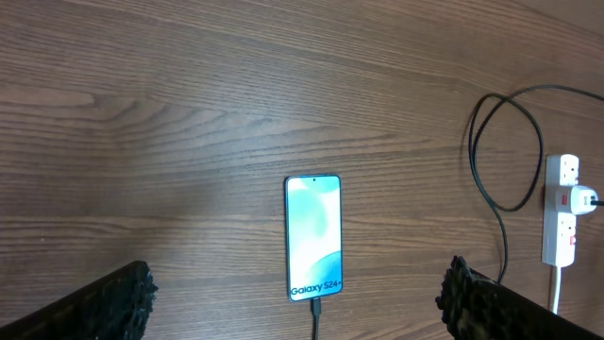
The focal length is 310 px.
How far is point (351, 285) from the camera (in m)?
0.426
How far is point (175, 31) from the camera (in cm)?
33.6
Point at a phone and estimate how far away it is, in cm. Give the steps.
Position in the image: (313, 202)
Edges: (312, 175), (316, 296)
Size in pixels = sqrt((316 - 312)**2 + (296 - 175)**2) = 121 px
Physical size ~ 15.8 cm
Distance = focal length * physical size / size in pixels = 310 * 15.8 / 121 = 40.5 cm
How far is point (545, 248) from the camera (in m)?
0.574
